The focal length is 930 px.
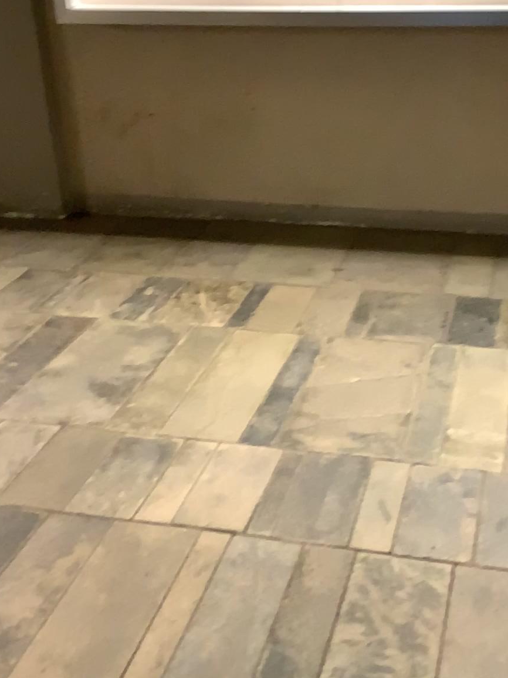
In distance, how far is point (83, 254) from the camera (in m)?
3.31

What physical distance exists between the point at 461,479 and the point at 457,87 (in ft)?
5.36

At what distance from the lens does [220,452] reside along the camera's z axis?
2102mm

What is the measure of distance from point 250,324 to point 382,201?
36.3 inches

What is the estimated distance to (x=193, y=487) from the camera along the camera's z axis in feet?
6.53

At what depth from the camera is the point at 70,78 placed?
11.4 feet

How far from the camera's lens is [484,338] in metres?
2.54

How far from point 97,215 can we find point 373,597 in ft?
7.81

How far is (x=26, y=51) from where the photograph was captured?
3.43 meters

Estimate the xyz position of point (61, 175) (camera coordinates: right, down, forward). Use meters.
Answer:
(-0.75, -0.64, 3.64)

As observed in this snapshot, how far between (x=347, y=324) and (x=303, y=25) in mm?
1135

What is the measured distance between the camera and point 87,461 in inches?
82.9

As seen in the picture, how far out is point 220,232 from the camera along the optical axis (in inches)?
135

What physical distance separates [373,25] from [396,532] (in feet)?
6.20

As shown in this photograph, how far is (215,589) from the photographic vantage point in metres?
1.71

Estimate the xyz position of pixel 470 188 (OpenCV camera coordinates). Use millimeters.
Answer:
(769, -533, 3224)

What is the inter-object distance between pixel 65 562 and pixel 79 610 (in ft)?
0.46

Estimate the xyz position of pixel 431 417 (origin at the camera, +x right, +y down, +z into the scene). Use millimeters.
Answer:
(420, 186, 2185)
